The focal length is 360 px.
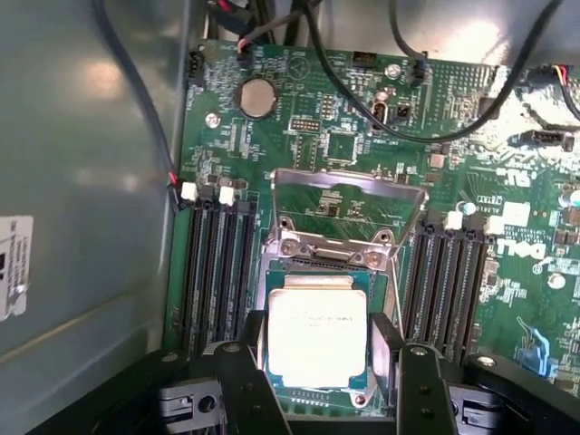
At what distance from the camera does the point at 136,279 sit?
0.584 ft

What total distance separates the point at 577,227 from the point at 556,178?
0.092ft

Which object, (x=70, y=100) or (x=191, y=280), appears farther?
(x=191, y=280)

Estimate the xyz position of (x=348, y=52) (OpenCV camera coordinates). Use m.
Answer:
(0.032, -0.092, 0.191)

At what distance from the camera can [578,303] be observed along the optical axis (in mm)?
190

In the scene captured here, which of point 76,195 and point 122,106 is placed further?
point 122,106

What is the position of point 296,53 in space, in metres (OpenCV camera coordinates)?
(0.004, -0.092, 0.194)

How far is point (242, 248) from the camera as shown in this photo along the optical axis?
0.200 m

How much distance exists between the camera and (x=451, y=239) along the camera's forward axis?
18.9 cm

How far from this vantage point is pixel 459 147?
0.622 feet

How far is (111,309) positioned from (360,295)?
11.0 centimetres

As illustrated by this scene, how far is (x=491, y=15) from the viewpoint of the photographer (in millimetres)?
196

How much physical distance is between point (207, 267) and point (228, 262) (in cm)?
1.2

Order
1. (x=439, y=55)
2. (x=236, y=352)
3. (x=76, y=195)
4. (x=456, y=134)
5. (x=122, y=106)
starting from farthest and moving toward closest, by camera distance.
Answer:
1. (x=439, y=55)
2. (x=456, y=134)
3. (x=122, y=106)
4. (x=76, y=195)
5. (x=236, y=352)

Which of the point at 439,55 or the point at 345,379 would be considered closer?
the point at 345,379

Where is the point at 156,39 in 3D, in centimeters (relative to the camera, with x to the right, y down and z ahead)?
(-6.2, -8.5, 16.4)

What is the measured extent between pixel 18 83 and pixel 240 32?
0.107 metres

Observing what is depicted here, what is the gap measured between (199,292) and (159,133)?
0.091 m

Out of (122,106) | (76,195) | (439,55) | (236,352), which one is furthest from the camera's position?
(439,55)

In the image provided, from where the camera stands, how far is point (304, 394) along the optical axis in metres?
0.209

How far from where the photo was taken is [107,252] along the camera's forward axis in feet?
0.492

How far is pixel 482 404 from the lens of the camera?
9.3 centimetres

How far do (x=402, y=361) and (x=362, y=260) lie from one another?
9.6cm
